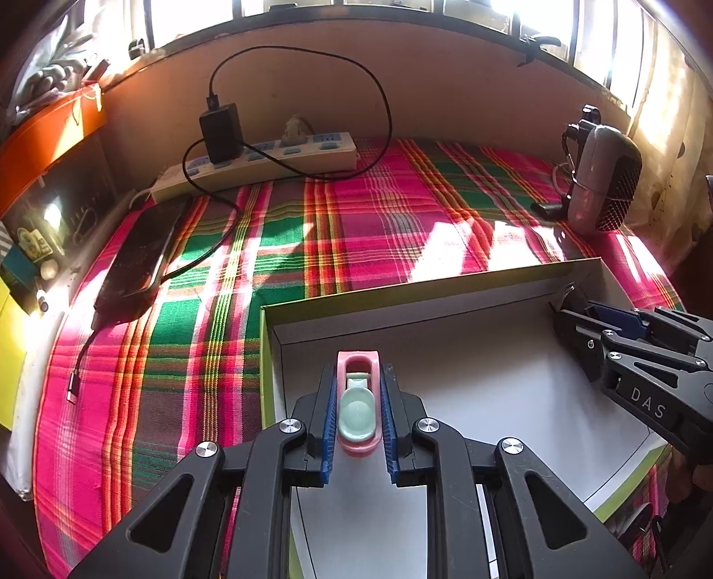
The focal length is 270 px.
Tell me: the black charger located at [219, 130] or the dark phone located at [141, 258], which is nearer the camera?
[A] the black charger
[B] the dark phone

B

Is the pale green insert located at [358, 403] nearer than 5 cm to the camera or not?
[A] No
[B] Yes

A

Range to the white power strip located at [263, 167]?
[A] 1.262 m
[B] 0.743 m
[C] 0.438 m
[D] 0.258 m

D

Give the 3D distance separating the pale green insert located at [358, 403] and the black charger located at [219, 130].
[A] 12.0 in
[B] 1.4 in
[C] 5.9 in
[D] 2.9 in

A

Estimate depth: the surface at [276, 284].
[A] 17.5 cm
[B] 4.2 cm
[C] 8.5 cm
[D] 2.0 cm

A

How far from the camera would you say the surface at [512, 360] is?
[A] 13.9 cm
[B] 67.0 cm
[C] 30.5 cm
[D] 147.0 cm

A

